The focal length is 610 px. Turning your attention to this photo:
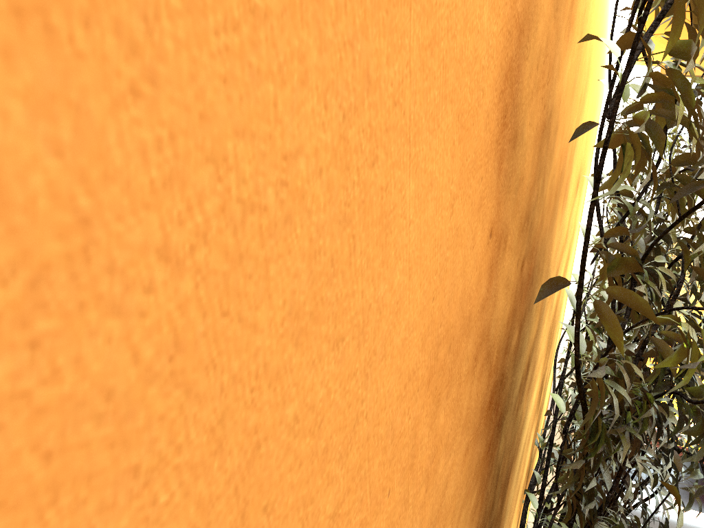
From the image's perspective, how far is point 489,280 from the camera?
81 cm

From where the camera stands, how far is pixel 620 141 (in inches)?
33.0

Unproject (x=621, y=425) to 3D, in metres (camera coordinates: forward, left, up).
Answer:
(1.13, -0.50, -0.30)

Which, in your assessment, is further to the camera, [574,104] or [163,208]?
[574,104]

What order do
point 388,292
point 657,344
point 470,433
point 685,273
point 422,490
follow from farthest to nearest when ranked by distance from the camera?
point 685,273 > point 657,344 > point 470,433 > point 422,490 > point 388,292

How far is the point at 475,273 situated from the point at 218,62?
0.54 metres

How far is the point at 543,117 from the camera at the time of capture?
3.44ft

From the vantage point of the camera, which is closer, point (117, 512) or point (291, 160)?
point (117, 512)

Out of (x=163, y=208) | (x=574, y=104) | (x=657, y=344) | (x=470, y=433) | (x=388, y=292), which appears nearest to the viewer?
(x=163, y=208)

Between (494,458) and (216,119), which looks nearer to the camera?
(216,119)

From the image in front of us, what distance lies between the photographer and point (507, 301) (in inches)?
39.6

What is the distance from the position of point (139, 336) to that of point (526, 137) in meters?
0.81

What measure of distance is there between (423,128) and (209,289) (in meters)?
0.26

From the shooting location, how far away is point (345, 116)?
31 centimetres

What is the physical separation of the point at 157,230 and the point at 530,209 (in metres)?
0.98

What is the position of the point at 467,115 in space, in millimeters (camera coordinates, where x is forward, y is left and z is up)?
(549, -104, 134)

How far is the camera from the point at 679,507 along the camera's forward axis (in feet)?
2.59

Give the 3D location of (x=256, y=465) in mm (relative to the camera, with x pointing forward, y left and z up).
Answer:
(285, 44, -94)

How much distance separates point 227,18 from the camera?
8.3 inches

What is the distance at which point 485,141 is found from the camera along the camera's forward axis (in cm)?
64

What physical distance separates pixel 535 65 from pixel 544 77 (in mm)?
109

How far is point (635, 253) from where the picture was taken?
2.72 feet
